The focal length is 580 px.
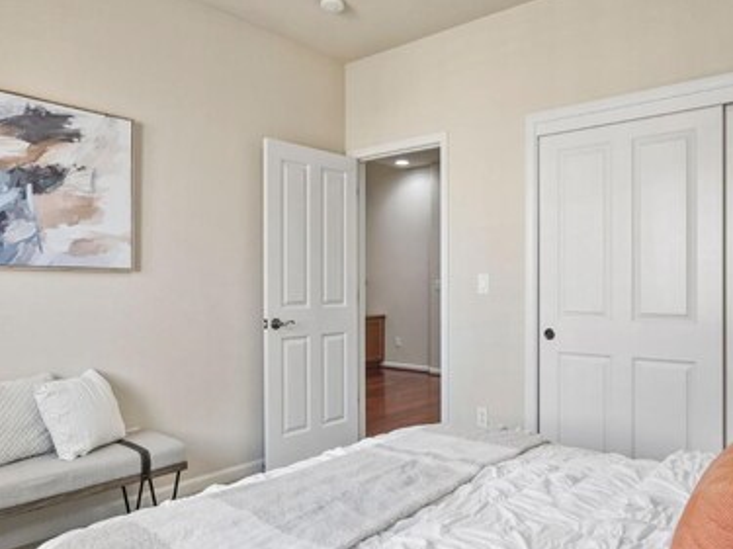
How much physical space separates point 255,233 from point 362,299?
37.8 inches

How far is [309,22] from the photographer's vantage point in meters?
3.61

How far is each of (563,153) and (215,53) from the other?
2.11 meters

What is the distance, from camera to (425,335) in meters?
7.28

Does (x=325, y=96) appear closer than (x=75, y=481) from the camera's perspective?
No

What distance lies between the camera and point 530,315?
321cm

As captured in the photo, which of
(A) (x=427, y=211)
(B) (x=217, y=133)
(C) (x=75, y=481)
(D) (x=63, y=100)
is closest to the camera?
(C) (x=75, y=481)

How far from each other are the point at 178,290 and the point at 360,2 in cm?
192

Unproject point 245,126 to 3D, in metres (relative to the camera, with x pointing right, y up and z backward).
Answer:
(-0.73, 0.92, -3.67)

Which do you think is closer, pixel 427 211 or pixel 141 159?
pixel 141 159

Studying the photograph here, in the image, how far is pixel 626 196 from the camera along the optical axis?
9.43 feet

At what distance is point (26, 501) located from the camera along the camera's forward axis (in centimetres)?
236

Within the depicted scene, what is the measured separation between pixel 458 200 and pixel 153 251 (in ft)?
5.86

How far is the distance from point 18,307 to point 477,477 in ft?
7.36

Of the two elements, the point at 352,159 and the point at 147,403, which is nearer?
the point at 147,403

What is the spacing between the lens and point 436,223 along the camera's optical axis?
717 centimetres

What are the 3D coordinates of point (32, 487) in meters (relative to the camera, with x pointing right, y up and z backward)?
(-1.28, -0.83, -2.37)

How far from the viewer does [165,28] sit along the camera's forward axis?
10.8 feet

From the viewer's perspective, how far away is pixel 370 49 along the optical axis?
13.0 feet

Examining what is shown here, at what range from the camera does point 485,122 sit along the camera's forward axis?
3.44 m

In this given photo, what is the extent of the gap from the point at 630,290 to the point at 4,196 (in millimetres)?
2985

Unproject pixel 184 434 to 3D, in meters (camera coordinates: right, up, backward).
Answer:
(-1.01, -0.91, -3.36)

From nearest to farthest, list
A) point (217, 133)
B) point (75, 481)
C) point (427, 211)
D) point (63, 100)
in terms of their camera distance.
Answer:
point (75, 481), point (63, 100), point (217, 133), point (427, 211)
